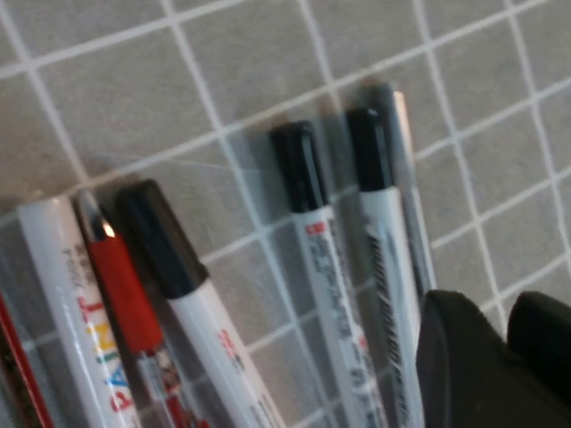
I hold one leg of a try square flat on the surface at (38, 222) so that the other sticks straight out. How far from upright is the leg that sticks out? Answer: 11 degrees
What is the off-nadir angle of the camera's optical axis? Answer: 25 degrees
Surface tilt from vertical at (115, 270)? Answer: 82 degrees
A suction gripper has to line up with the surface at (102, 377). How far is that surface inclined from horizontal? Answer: 10 degrees
